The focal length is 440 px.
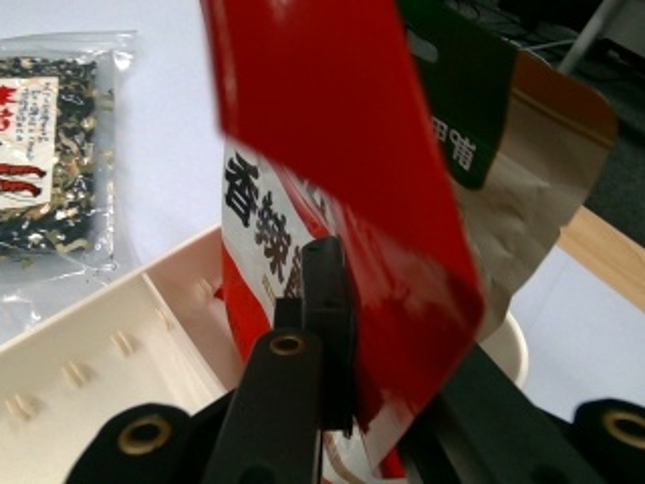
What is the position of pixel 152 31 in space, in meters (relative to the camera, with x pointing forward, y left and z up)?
(0.384, 0.153, 0.189)

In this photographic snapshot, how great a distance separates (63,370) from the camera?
0.656 ft

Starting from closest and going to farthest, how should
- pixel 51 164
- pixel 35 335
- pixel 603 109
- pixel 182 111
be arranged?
pixel 603 109 < pixel 35 335 < pixel 51 164 < pixel 182 111

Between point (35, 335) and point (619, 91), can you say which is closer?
point (35, 335)

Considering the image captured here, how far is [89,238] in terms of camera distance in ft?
0.816

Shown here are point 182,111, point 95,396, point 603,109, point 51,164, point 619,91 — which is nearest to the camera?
point 603,109

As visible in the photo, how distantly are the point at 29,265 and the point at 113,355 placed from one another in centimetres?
7.3

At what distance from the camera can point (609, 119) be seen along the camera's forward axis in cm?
9.2

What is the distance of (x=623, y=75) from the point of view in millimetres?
1718

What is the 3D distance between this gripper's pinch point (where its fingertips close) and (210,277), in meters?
0.139

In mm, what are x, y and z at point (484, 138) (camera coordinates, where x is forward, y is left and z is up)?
(122, -44, 28)

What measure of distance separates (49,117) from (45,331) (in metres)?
0.181

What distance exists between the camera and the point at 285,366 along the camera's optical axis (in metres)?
0.066

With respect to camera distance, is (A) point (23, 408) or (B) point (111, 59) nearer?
(A) point (23, 408)

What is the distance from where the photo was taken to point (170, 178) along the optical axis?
296 millimetres

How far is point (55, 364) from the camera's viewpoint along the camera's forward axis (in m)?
0.194

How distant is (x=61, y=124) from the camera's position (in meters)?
0.290

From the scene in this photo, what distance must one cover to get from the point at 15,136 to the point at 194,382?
0.203 metres

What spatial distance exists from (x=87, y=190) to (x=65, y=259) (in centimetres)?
5.0

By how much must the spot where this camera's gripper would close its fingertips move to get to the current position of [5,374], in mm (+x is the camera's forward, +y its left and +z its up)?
(64, 137, -49)

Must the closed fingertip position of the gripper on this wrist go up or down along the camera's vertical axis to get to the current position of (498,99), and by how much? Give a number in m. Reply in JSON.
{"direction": "up", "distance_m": 0.042}

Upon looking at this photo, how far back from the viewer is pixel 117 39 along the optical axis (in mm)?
363

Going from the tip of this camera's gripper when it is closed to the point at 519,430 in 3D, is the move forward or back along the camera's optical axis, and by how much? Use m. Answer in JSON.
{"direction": "back", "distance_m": 0.059}

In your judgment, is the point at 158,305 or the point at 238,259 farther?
the point at 158,305

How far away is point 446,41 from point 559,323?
8.96 inches

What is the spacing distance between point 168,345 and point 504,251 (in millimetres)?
174

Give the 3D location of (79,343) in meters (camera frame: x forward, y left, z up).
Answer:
(0.197, 0.113, -0.047)
